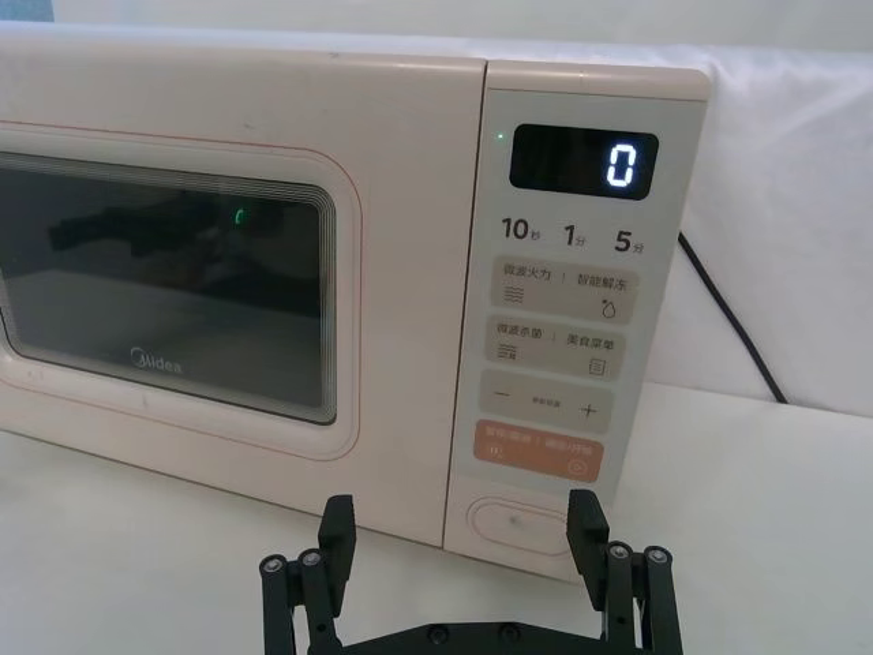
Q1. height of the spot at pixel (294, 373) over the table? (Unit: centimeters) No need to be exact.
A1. 10

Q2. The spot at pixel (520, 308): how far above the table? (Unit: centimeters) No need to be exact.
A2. 16

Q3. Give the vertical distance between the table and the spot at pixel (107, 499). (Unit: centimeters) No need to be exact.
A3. 0

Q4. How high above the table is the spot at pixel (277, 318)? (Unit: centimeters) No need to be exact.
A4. 13

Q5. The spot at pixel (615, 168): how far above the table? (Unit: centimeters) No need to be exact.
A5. 22

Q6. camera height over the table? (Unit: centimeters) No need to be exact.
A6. 24

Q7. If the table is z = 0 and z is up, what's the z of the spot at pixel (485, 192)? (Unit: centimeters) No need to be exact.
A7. 20

